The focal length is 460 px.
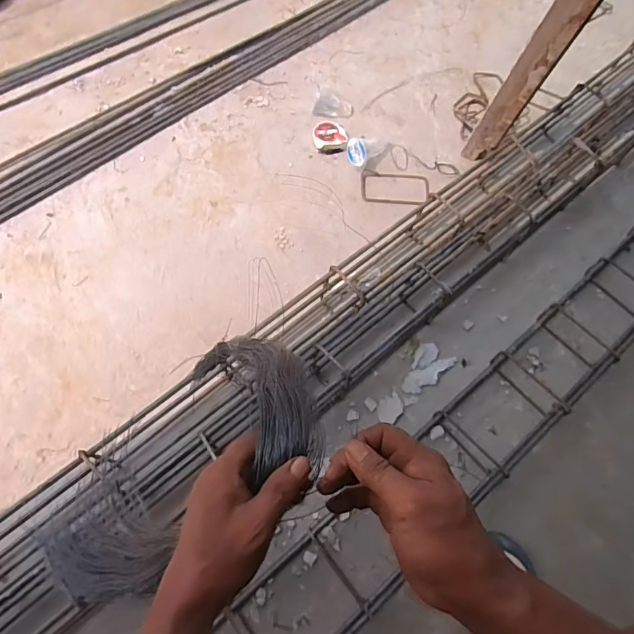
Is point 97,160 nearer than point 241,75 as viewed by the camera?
Yes

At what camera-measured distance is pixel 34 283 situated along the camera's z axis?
38.36 inches

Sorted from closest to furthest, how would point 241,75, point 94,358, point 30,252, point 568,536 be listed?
point 568,536 < point 94,358 < point 30,252 < point 241,75

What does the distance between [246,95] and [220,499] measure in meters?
1.175

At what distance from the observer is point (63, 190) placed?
109.1 cm

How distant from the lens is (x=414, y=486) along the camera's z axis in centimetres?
29.0

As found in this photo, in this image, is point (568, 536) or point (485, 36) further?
point (485, 36)

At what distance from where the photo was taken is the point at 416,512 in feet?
0.916

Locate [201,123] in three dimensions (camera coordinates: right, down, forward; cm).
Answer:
(-30.0, -50.3, 118.7)

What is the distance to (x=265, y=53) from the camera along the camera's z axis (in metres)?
1.323

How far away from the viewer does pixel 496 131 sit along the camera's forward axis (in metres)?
1.046

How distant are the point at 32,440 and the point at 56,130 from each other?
802 millimetres

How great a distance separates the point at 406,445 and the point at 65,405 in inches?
30.19

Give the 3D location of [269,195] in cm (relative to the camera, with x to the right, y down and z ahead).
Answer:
(-11.3, -28.7, 108.1)

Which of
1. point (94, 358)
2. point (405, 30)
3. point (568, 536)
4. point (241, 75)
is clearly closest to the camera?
point (568, 536)

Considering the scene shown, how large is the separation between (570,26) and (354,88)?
0.578m

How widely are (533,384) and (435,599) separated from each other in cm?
68.4

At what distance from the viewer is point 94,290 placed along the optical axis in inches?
38.04

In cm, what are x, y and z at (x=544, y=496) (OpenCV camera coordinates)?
(39.7, 31.2, 79.4)

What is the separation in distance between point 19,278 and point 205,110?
0.620m

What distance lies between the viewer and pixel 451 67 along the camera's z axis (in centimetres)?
132.7

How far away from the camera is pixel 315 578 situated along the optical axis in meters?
0.743

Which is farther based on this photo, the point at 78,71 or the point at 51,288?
the point at 78,71
